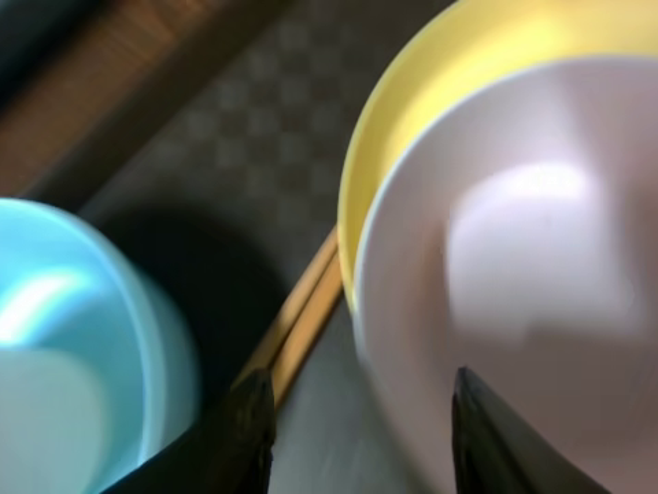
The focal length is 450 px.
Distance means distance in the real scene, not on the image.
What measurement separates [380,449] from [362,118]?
0.109 metres

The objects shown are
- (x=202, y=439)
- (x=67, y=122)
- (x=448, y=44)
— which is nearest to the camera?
(x=202, y=439)

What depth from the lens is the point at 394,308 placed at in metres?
0.136

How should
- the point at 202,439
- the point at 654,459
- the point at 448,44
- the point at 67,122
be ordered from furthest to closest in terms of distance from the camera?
the point at 67,122
the point at 448,44
the point at 654,459
the point at 202,439

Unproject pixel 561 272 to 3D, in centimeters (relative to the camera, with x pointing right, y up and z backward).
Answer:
(7.5, -0.8, -13.9)

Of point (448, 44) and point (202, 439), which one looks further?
point (448, 44)

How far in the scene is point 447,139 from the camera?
13.5 cm

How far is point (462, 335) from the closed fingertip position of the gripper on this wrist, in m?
0.061

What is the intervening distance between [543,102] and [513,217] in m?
0.038

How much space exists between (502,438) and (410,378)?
68mm

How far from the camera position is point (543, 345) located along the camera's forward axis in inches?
5.47

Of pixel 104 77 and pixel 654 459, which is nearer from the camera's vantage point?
pixel 654 459

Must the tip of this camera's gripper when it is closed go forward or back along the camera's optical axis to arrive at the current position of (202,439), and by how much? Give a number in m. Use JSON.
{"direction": "back", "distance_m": 0.025}

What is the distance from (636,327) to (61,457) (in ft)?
0.590

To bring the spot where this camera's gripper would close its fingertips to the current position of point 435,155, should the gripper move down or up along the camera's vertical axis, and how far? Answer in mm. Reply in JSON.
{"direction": "up", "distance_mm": 63}

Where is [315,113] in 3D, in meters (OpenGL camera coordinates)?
(-0.005, 0.052, -0.173)

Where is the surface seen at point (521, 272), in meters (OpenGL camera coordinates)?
(0.063, -0.008, -0.141)

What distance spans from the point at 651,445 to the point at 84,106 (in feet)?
0.797

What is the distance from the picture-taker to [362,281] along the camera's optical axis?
126 millimetres

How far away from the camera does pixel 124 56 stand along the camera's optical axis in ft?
0.643

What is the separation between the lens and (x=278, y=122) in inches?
6.91

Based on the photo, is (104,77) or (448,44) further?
(104,77)

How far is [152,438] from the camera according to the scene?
11.8 cm

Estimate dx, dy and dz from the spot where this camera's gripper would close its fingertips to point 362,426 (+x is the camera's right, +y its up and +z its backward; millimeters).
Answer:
(5, -25, -52)

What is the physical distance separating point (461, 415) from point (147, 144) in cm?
16.0

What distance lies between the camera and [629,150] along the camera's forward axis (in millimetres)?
137

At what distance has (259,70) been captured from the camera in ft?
0.598
